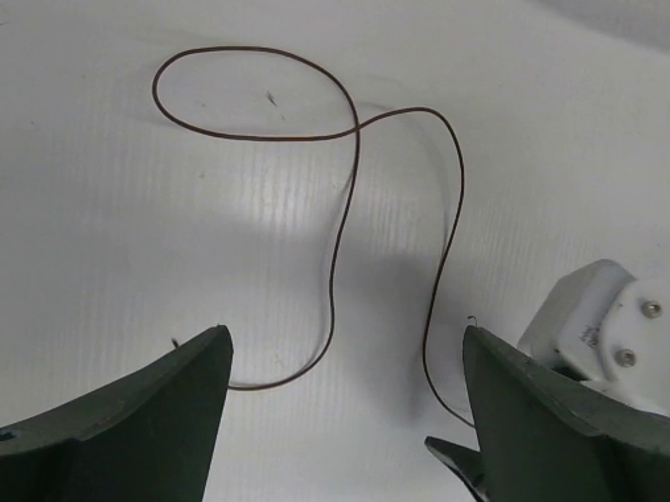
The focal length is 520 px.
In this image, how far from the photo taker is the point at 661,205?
0.353 metres

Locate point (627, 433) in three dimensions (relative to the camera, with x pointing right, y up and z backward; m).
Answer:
(0.041, -0.026, -0.070)

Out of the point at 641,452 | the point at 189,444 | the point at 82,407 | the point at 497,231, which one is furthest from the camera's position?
the point at 497,231

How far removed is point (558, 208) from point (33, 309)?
296mm

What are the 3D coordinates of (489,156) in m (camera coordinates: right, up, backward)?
(0.090, 0.055, -0.301)

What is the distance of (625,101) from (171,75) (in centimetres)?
27.4

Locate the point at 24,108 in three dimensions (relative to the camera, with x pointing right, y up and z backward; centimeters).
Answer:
(-13.1, 6.0, -22.4)

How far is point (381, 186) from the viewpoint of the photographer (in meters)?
0.282

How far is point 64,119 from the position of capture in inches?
9.01

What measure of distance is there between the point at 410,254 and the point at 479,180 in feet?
0.196

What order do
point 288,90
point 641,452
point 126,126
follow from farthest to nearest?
point 288,90, point 126,126, point 641,452

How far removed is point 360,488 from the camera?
0.309m

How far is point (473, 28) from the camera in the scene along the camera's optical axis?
28.4 cm

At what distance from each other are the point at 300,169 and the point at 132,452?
0.642 ft

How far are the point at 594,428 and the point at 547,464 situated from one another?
0.015 metres

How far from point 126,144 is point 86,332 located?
0.089 metres

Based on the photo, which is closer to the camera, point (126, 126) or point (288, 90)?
point (126, 126)

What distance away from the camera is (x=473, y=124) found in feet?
0.966

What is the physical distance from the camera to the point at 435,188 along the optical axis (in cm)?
29.3

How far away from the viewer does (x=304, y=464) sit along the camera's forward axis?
0.964ft

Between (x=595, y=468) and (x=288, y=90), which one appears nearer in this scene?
(x=595, y=468)

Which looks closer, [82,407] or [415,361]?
[82,407]

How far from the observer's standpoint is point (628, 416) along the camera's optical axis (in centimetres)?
7.9
